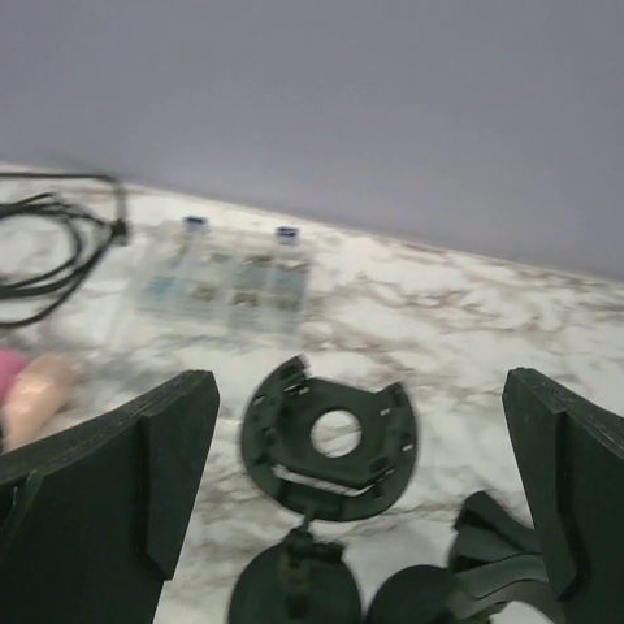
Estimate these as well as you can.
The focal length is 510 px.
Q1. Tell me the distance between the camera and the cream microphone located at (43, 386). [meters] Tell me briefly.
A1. Estimated at 0.470 m.

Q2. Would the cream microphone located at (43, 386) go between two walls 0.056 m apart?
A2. yes

